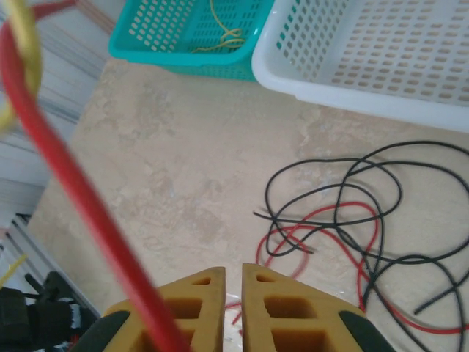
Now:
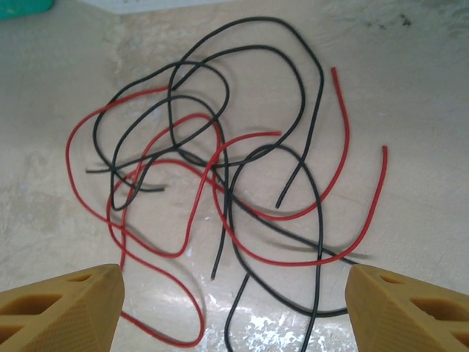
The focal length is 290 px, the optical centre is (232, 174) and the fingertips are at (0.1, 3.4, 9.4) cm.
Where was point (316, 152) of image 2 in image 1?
out of view
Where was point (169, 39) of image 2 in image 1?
[356, 134]
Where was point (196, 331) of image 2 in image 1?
out of view
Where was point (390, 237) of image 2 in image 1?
out of view
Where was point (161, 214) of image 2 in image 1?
[301, 270]
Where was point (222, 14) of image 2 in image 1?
[413, 130]
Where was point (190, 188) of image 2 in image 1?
[334, 261]
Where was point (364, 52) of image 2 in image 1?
out of view
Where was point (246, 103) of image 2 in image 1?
[412, 212]
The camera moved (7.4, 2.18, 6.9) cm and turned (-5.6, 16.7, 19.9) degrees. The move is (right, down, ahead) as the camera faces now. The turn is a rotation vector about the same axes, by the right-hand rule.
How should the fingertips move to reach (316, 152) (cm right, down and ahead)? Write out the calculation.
In image 1: out of view, so can't triangulate
Estimated depth ≈ 23.0 cm
Right of the camera = (x - centre x) × depth / focal length = (316 - 232) × 23.0 / 290 = 6.7 cm
Down from the camera = (y - centre y) × depth / focal length = (152 - 174) × 23.0 / 290 = -1.7 cm
From the fingertips = (right, down, depth) - fingertips = (6.7, -1.7, 23.0) - (0.1, 3.4, 9.4) = (6.6, -5.1, 13.6) cm
Between the fingers? no
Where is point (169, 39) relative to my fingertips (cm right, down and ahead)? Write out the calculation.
In image 1: (356, 134)
Lens distortion: small
With the camera's turn undone = (356, 134) rotated by (5.6, -16.7, -19.9) degrees = (244, 85)
Disparity in x = 244 - 169 = 75 px
Pixels from centre = 244 - 232 = 12 px
Depth = (focal length × move right - pixels from centre × move ahead) / disparity = (290 × 7.4 - 12 × 6.9) / 75 = (2146 - 82.8) / 75 = 2063.2 / 75 = 27.5 cm
Right of the camera ≈ -6.1 cm
Down from the camera ≈ -13.0 cm
From the fingertips = (right, down, depth) - fingertips = (-6.1, -13.0, 27.5) - (0.1, 3.4, 9.4) = (-6.2, -16.4, 18.1) cm
Between the fingers? no
